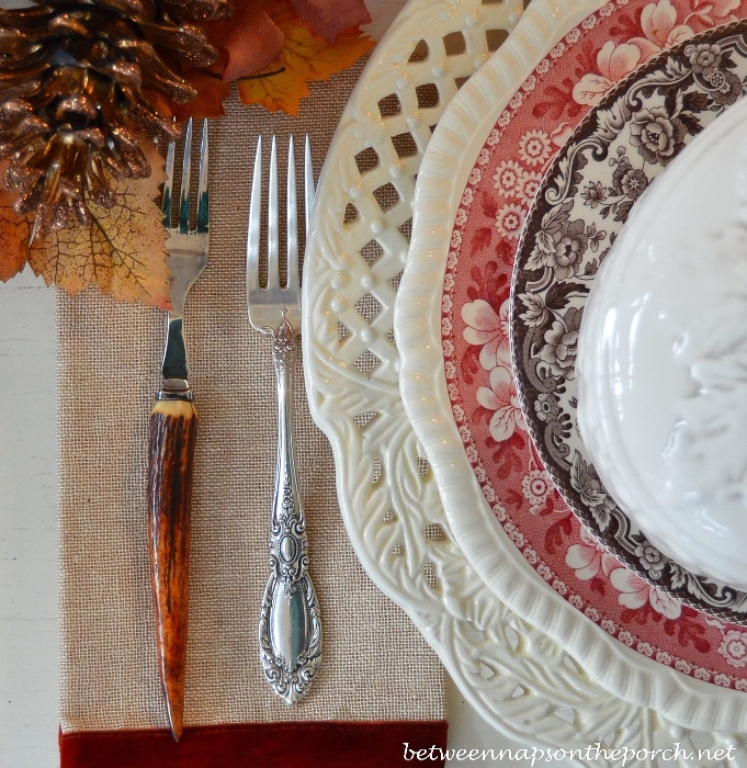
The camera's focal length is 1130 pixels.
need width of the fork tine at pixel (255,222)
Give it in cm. about 0.3 cm
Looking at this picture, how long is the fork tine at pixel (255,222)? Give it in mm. about 52 mm
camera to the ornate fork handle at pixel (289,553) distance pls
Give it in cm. about 38.8 cm
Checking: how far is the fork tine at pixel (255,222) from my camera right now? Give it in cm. about 38.0 cm
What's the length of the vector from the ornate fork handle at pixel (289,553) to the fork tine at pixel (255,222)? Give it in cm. about 11.3 cm
